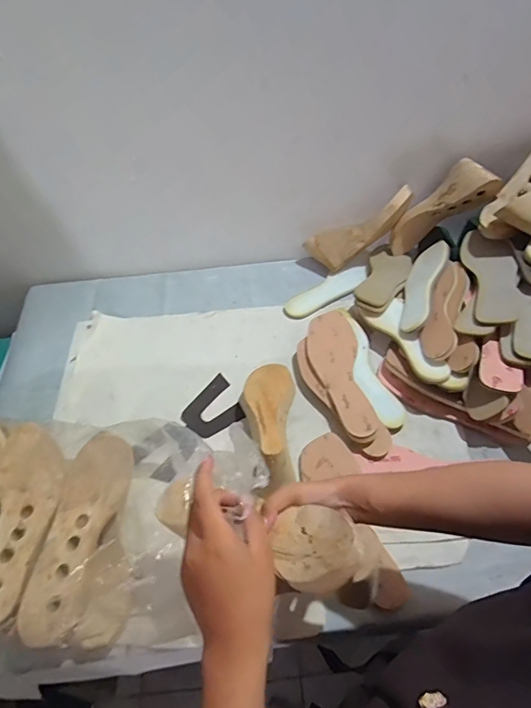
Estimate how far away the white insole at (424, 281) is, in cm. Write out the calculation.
Edges: (439, 240), (405, 333)
True size ≈ 18.3 cm
Size in pixels = √((439 - 405)² + (333 - 240)²) = 99 px
Focal length ≈ 440 px
Depth = focal length · true size / size in pixels = 440 · 18.3 / 99 = 81.3 cm
